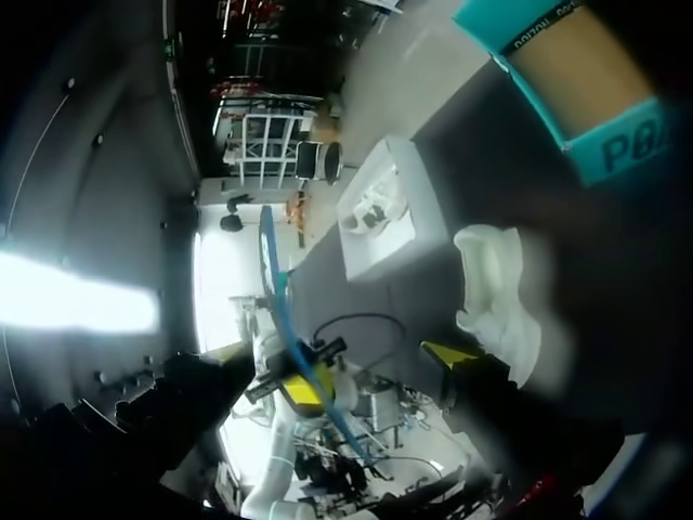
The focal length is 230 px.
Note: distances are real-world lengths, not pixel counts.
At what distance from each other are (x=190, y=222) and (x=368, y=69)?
4.545 meters

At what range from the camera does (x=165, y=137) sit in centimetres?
255.8

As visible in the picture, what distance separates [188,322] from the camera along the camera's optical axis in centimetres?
393.3

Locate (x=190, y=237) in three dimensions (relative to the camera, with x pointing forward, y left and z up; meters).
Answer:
(4.232, 3.275, 0.550)

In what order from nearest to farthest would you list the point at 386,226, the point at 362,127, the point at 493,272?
the point at 493,272, the point at 386,226, the point at 362,127

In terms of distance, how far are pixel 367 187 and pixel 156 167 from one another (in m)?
4.176

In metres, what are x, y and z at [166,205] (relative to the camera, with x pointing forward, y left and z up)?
(3.748, 3.701, 1.229)

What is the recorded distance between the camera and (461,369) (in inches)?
2.77

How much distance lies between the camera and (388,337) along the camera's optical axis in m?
0.722

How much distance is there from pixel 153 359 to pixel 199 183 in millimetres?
3941

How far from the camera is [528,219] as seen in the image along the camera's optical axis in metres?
0.275

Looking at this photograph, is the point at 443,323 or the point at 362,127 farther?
the point at 362,127

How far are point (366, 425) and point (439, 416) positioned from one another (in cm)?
81.9

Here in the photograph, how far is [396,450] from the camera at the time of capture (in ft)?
6.237

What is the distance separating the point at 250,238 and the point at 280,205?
991 mm

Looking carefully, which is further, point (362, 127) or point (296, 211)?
point (296, 211)

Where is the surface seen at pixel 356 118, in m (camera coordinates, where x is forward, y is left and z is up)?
(2.472, -0.215, 1.816)

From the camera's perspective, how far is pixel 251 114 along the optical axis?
258.0cm

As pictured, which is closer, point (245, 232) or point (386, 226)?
point (386, 226)

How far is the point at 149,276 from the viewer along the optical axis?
327.1 centimetres

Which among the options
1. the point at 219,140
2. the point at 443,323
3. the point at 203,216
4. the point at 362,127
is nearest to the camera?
the point at 443,323

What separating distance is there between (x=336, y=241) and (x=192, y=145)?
4359mm

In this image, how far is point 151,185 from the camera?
2873 millimetres
